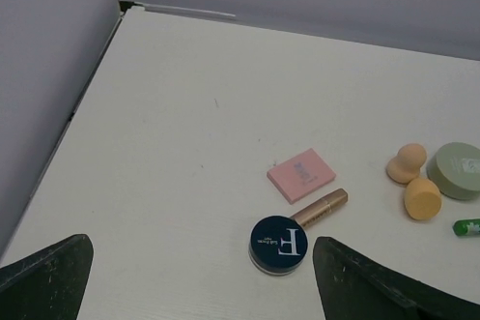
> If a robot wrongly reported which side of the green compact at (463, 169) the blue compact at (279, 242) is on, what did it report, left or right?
right
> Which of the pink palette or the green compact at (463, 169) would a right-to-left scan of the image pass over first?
the green compact
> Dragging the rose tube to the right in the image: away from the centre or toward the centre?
away from the centre
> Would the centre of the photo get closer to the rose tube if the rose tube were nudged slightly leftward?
yes
